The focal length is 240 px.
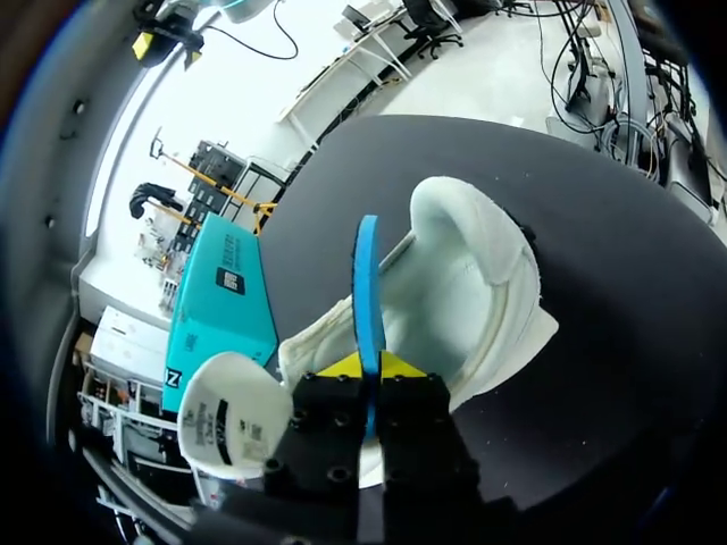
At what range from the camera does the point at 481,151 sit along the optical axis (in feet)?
0.703

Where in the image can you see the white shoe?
(483,285)

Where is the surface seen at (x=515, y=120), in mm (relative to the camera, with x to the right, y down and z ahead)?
(890, -891, 1046)

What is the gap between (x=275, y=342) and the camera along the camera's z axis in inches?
12.88

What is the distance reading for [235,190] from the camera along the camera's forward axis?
2157 millimetres

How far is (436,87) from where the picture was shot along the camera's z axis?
5.624 feet

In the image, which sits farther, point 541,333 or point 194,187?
point 194,187

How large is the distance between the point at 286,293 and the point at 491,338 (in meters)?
0.335

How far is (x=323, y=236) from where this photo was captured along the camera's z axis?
35.4 centimetres

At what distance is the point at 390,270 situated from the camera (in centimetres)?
12.8

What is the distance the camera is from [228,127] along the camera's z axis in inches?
81.99

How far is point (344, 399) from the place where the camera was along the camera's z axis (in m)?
0.071

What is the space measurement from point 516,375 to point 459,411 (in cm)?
4.8

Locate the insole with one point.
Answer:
(366, 278)

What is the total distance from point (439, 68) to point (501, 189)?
2.741 metres

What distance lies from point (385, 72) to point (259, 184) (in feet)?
7.520

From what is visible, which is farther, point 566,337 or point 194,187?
point 194,187

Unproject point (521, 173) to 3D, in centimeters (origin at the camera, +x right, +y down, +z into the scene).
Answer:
(14.0, -8.7, 17.4)

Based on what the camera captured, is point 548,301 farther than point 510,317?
Yes
